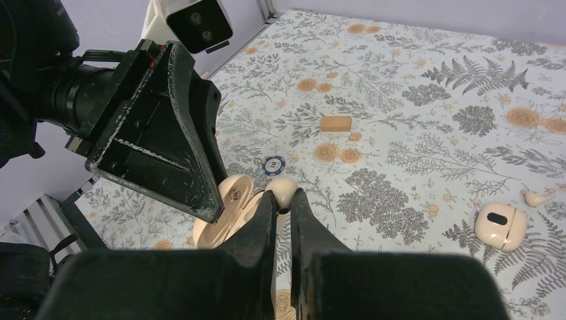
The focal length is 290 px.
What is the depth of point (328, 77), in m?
0.581
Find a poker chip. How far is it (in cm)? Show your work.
Pixel: (273, 165)
Opposite edges: (261, 166), (285, 166)
Span in pixels = 285 − 261 = 24 px
Physical span ≈ 4.1 cm
Distance from the camera = focal length × physical span / span in pixels = 290 × 4.1 / 24 = 49.5 cm
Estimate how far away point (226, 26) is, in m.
0.230
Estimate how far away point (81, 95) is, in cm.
20.2
